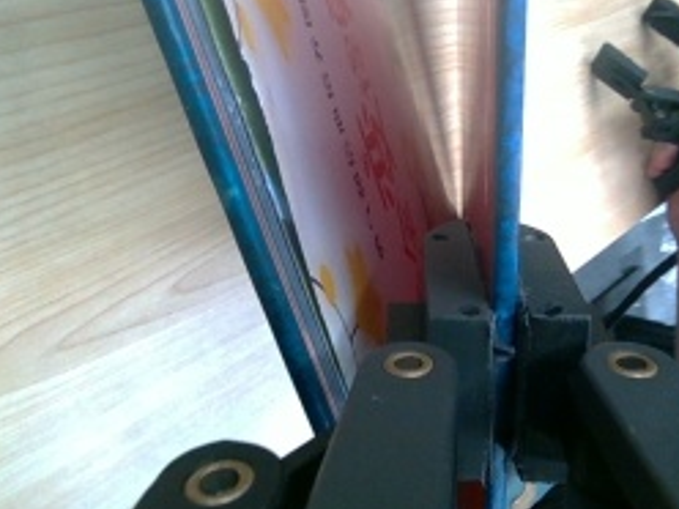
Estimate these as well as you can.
The distance of the blue cover at [513, 140] from the surface at [105, 458] is about 10 inches.
Measured in 3D, the distance from the surface at [666, 190] to the surface at [606, 379] is 19 inches.
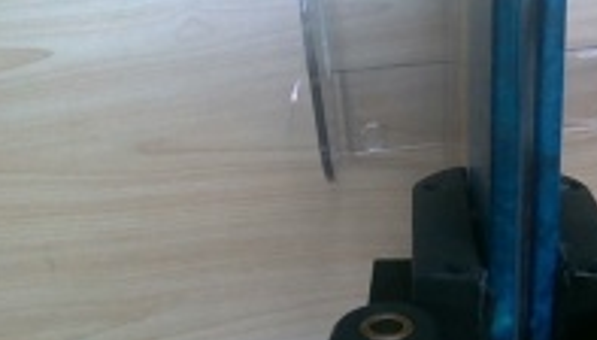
The distance of the surface at [116, 262] from the thin blue book at [519, 80] is about 13 inches.
Measured in 3D, the distance from the surface at [459, 302] to the surface at [34, 44] is 13 inches.
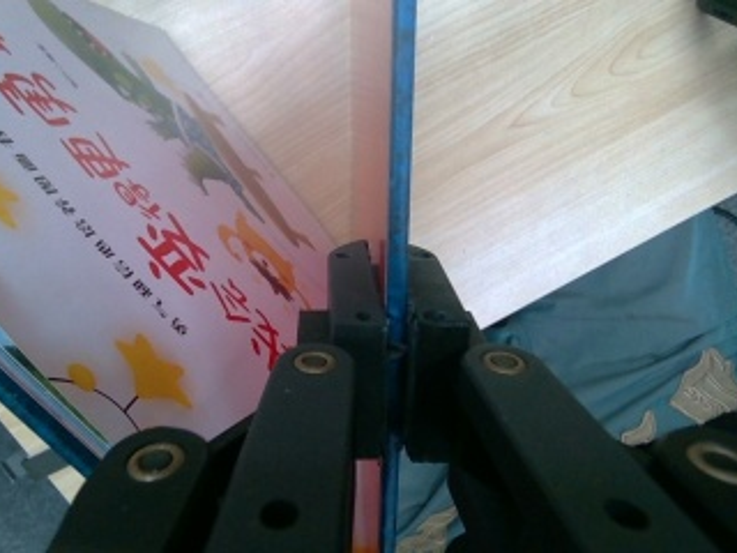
The distance of the thin blue-edged cover at [399, 139] from the surface at [542, 95] is about 13 inches.
Measured in 3D, the distance from the surface at [457, 321] to the surface at [475, 300] is 13 inches.
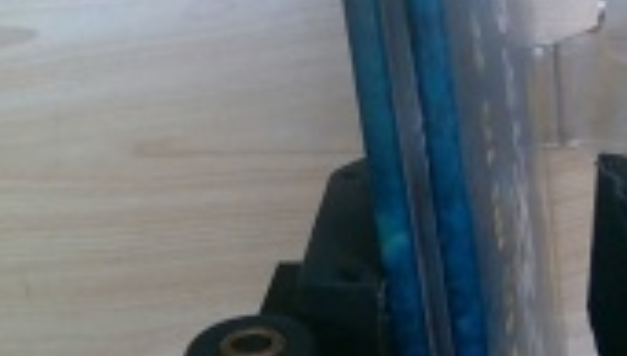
The distance of the surface at [9, 211] from the surface at [126, 78] is about 3 inches.
Measured in 3D, the distance from the surface at [210, 295] to the surface at [1, 89] is 5 inches.
